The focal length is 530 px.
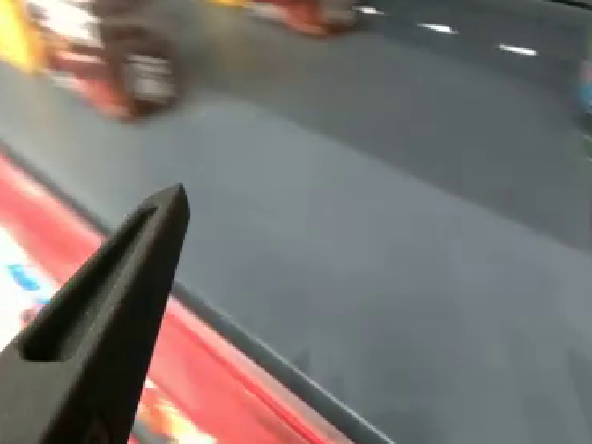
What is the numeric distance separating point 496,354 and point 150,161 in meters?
0.210

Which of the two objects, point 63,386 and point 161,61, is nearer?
point 63,386

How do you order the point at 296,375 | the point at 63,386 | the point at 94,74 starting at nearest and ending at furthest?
the point at 63,386 < the point at 296,375 < the point at 94,74

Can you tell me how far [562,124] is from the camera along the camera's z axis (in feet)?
1.009

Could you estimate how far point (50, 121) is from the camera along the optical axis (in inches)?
13.57

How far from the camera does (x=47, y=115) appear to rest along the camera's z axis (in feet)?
1.147

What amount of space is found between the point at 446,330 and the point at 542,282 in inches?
1.97

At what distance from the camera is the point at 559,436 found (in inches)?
6.43

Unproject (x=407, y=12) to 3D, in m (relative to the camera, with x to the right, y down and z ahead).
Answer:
(0.100, -0.188, 0.459)

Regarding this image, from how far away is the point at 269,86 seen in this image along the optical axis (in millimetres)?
364

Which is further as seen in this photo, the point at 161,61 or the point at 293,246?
the point at 161,61

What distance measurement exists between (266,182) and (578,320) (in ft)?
0.534

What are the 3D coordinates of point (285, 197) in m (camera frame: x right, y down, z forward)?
(-0.004, -0.013, 0.269)

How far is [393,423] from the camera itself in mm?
175

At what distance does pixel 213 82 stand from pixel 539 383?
0.939 feet

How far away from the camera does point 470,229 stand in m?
0.240

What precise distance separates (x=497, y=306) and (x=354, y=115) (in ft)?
0.546

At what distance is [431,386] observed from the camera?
0.183m

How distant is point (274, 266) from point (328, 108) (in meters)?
0.141

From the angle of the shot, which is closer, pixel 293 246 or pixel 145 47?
pixel 293 246

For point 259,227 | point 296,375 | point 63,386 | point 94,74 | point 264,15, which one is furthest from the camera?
point 264,15

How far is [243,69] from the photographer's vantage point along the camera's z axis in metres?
0.388

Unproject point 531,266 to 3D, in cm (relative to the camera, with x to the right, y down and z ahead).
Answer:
(10.3, 1.9, 21.8)
